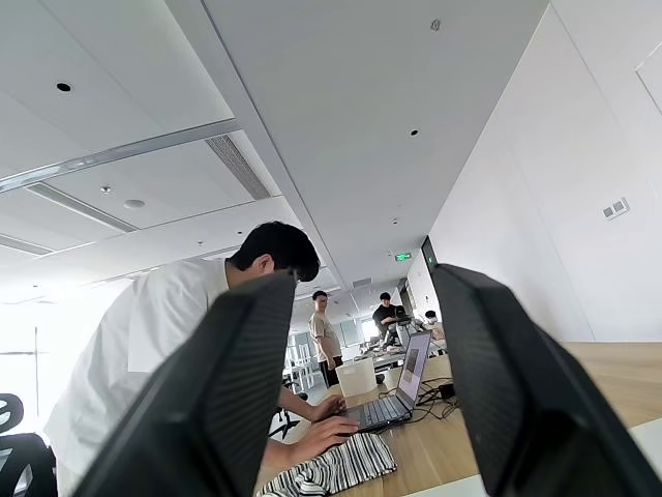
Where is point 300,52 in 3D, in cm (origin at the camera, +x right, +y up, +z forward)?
(-16.5, 83.4, 122.7)

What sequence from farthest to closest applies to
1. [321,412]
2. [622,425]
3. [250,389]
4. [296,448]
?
[321,412], [296,448], [250,389], [622,425]

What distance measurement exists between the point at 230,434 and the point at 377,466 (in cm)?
61.4

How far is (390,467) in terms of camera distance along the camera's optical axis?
55.3 cm

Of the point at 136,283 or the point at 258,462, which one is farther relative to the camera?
the point at 136,283

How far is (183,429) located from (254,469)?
0.092 ft

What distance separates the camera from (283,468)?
0.66m

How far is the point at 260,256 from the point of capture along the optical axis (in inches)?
34.31

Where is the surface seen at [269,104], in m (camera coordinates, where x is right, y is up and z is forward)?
(-0.327, 0.722, 1.400)

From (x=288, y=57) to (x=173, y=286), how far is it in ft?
3.27

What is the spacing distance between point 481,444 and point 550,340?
29mm

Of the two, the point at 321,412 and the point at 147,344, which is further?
the point at 321,412

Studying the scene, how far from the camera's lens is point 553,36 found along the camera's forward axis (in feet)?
4.46

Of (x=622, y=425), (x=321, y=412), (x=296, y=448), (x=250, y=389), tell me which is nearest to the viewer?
(x=622, y=425)

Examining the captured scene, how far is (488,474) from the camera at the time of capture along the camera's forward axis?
0.224 feet

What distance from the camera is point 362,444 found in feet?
2.29

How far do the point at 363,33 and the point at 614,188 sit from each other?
3.889ft

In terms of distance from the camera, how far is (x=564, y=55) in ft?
4.39

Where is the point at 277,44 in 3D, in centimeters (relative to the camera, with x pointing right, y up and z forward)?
(-24.4, 83.0, 117.6)

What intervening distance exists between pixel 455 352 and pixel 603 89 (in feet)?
5.45

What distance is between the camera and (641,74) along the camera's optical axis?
3.449ft

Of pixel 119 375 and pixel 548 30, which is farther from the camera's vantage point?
pixel 548 30

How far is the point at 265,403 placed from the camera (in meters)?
0.08
